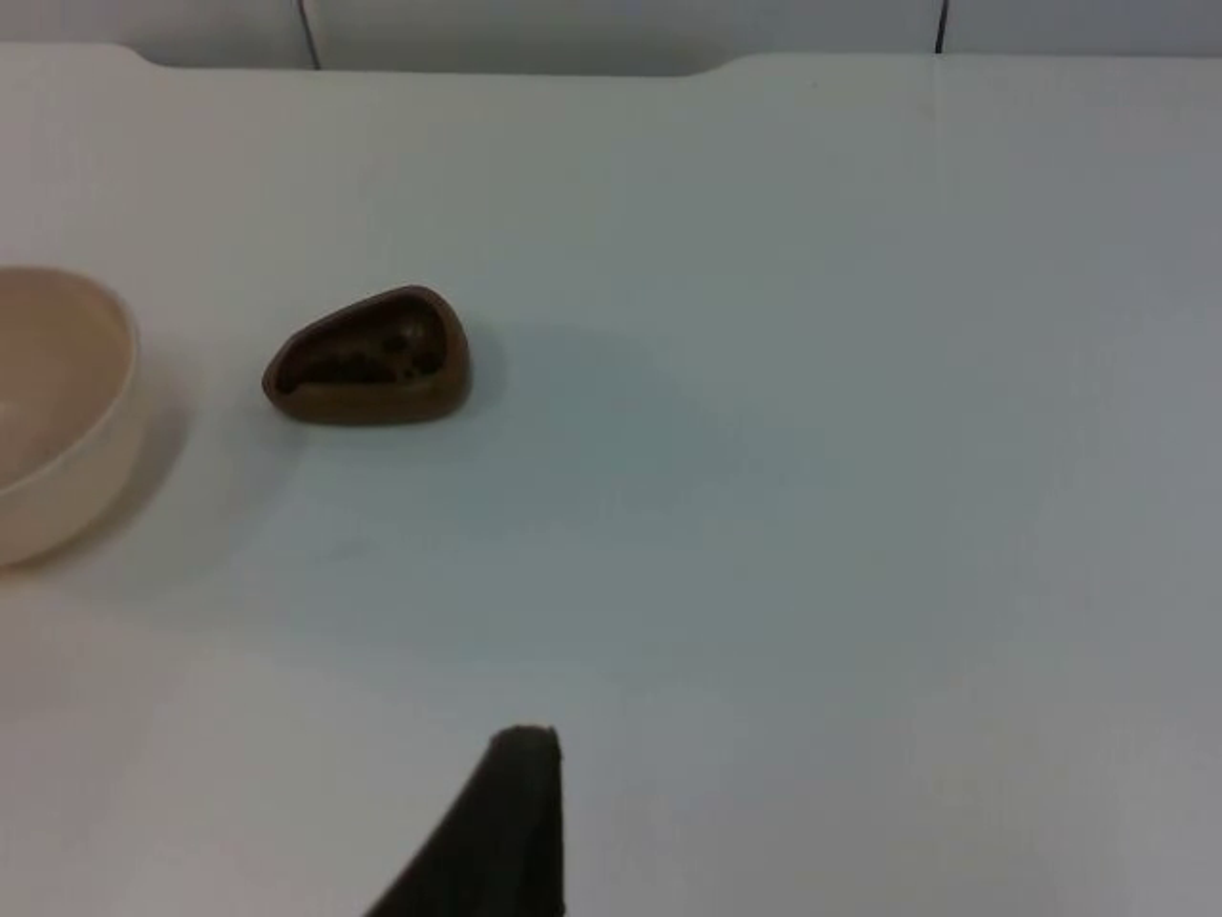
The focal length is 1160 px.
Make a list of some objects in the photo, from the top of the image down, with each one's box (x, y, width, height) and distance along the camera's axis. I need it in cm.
1. beige bowl: [0, 267, 143, 298]; 51.3 cm
2. brown wooden bowl: [262, 287, 210, 139]; 53.2 cm

